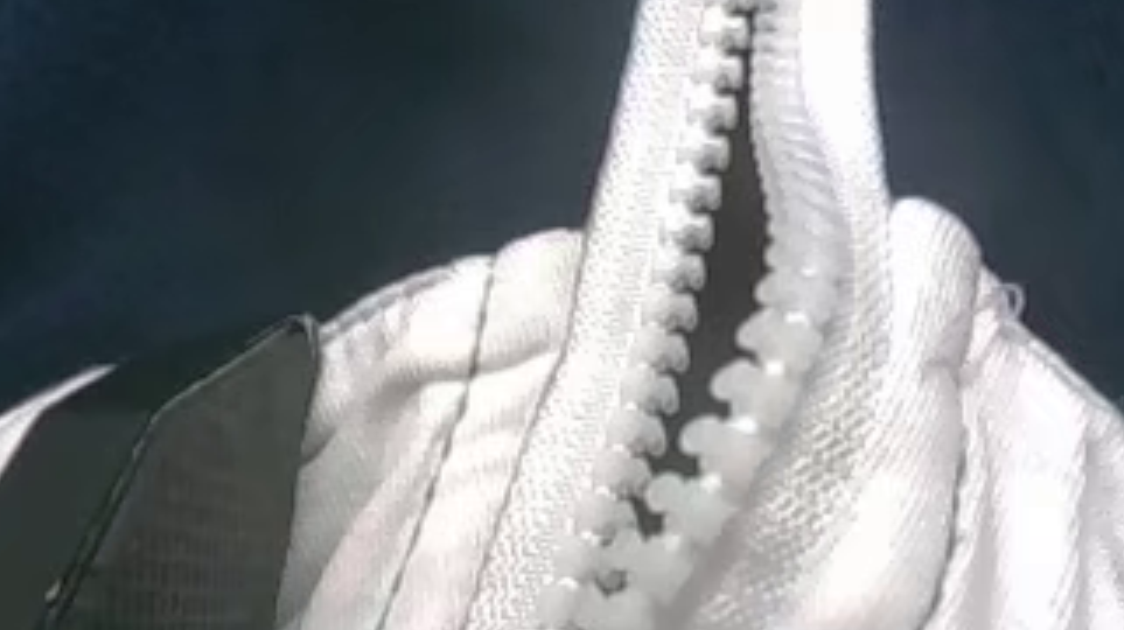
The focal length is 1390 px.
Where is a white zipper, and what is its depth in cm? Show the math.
Location: (733, 29)
Endpoints: (600, 195), (869, 262)
Size in pixels = sqrt((869 - 600)^2 + (262 - 195)^2) = 277 px
Actual size ≈ 1.8 cm
Depth = focal length * actual size / size in pixels = 1390 * 1.8 / 277 = 9.0 cm
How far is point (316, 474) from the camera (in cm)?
9.8
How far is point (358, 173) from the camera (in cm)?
10.8
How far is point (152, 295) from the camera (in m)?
0.105
